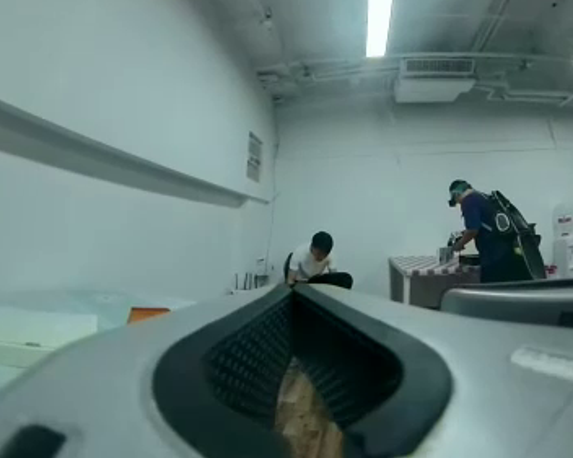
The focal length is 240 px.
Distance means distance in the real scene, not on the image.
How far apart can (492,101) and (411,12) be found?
2091mm

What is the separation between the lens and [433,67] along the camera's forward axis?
7.115 feet

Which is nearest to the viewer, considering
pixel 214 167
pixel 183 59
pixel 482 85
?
pixel 183 59

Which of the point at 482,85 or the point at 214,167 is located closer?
the point at 214,167

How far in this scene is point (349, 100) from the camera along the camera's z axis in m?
3.147

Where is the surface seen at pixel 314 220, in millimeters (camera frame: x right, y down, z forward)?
(379, -103, 3288)

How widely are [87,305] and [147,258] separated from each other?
2.254 feet

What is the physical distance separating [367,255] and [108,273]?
279.0 centimetres

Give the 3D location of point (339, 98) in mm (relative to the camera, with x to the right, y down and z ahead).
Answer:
(790, -1859, 3177)

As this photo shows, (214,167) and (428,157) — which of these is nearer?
(214,167)

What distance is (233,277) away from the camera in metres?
2.735

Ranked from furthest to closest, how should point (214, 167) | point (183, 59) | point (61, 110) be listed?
point (214, 167) → point (183, 59) → point (61, 110)

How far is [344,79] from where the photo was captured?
2.920 metres

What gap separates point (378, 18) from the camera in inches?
56.98

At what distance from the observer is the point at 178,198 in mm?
1797

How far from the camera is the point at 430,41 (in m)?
2.056

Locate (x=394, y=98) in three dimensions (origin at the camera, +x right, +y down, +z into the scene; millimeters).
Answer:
(1576, -1790, 3001)

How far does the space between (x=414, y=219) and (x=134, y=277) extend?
121.02 inches

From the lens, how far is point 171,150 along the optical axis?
1463 mm

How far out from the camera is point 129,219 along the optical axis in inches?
53.92

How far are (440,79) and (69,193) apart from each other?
138.27 inches

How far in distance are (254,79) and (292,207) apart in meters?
1.763

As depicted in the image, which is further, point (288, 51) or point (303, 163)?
point (303, 163)
